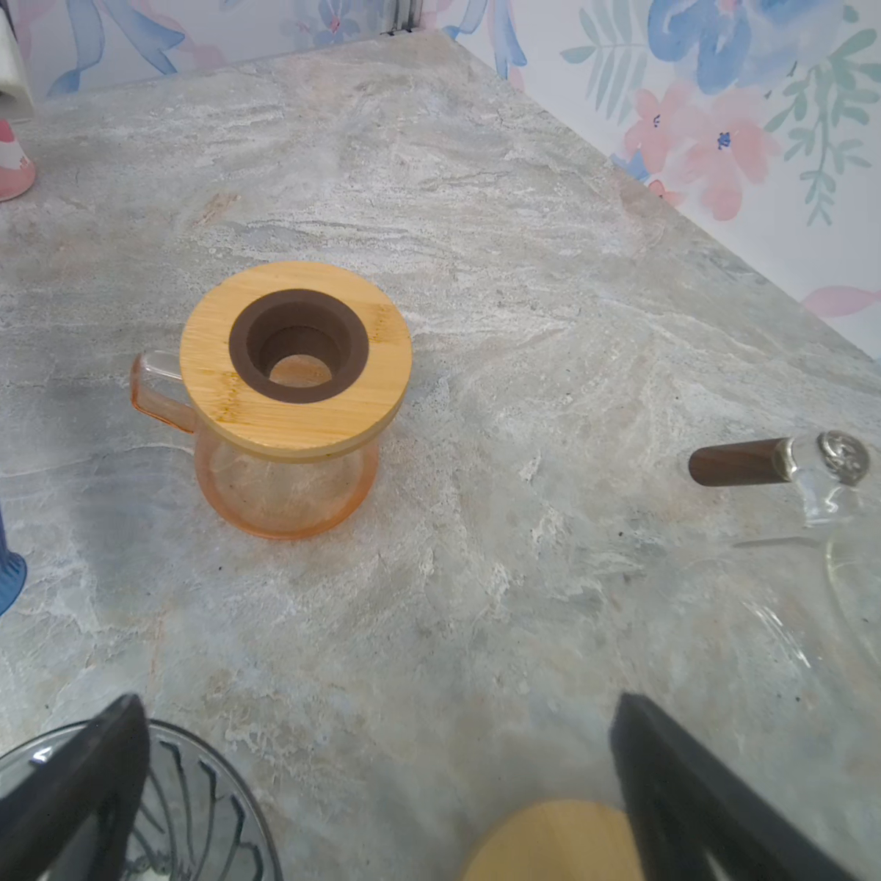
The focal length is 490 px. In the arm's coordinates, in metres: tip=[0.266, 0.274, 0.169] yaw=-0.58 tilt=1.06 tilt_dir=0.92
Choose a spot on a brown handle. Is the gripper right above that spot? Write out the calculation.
Brown handle: at (750, 463)
Where the gripper would land: (332, 762)
Error right in the picture ~ 0.200 m
Error up in the picture ~ 0.115 m
Picture right, in the arm's axes = (cos(yaw), sin(yaw)) = (cos(-0.58), sin(-0.58)) = (0.836, -0.548)
Picture up, in the arm's axes = (-sin(yaw), cos(yaw)) = (0.548, 0.836)
Move = error right * picture right + error up * picture up = 0.200 * (0.836, -0.548) + 0.115 * (0.548, 0.836) = (0.230, -0.013) m
Goal = tip + move = (0.266, 0.274) + (0.230, -0.013) = (0.496, 0.261) m
Distance to move = sqrt(0.230**2 + (-0.013)**2) = 0.230 m
Lined up (within 0.02 m)? 0.230 >= 0.02, so no
